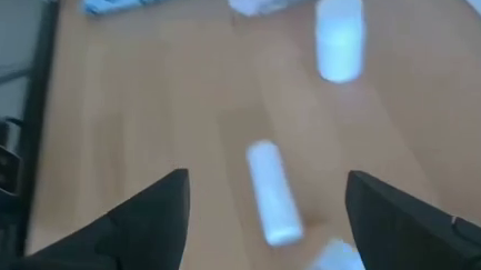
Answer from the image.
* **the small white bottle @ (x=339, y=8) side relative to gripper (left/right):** right
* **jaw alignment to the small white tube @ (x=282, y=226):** 0.021 metres to the right; 0.090 metres down
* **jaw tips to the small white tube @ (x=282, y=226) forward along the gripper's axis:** 0.113 metres
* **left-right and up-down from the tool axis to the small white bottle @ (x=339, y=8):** 0.068 metres to the right; 0.048 metres up
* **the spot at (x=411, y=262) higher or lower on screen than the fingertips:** lower
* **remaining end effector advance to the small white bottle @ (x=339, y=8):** 0.199 metres
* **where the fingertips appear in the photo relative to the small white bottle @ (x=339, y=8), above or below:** below
